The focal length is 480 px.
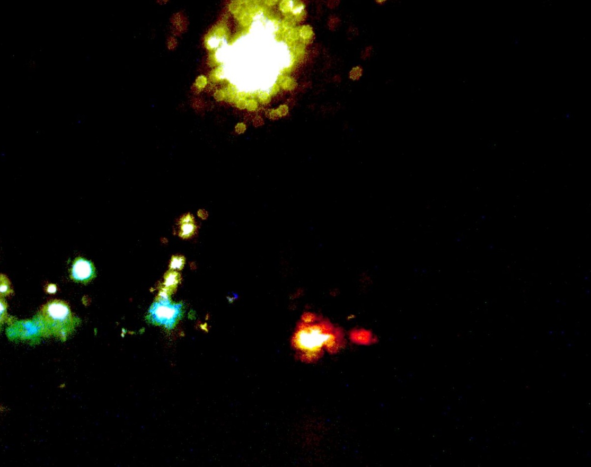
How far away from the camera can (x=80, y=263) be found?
75.3 ft

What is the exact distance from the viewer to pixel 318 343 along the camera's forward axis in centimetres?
860

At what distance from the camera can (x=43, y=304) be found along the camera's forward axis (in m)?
21.1

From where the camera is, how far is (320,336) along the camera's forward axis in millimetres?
8538

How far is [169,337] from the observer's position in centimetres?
2856

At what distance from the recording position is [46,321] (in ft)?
68.8
